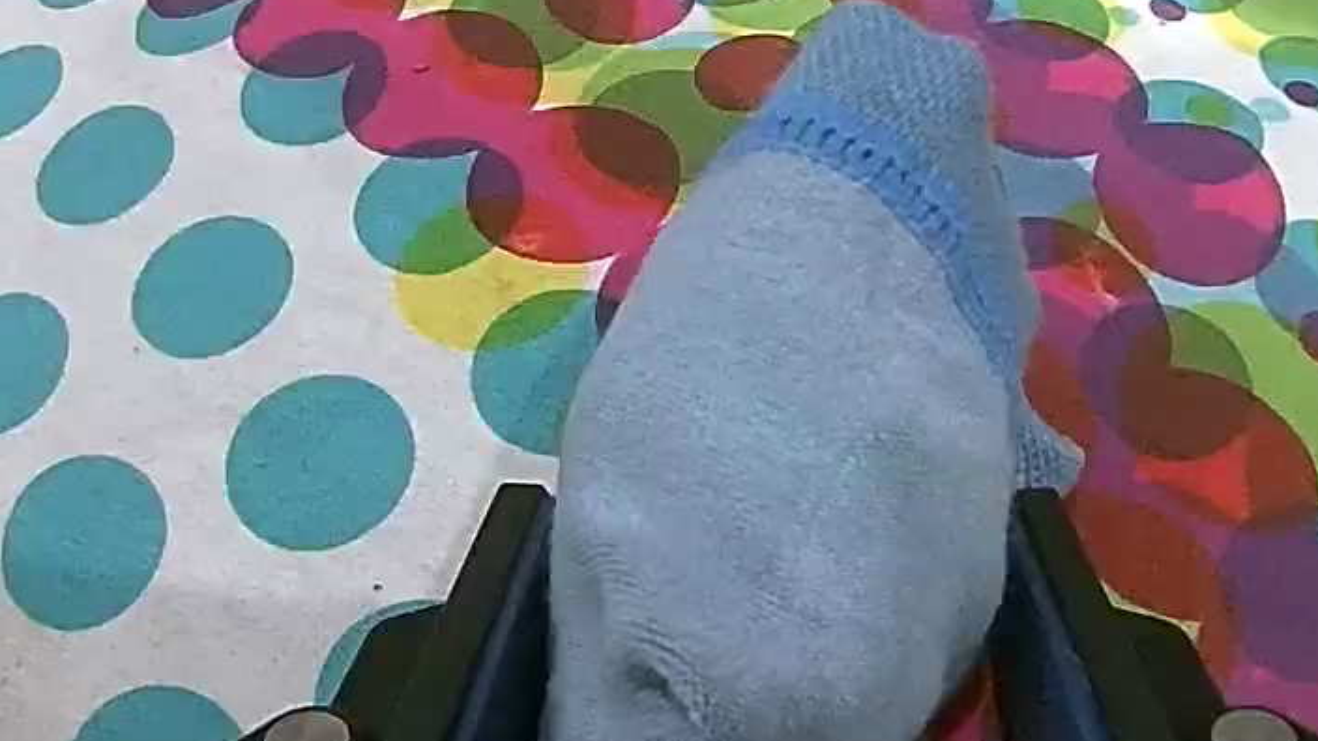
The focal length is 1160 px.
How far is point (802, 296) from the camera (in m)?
0.085
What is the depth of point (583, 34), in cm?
17.9
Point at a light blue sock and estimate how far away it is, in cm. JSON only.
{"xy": [802, 431], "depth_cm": 7.9}
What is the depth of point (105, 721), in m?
0.107
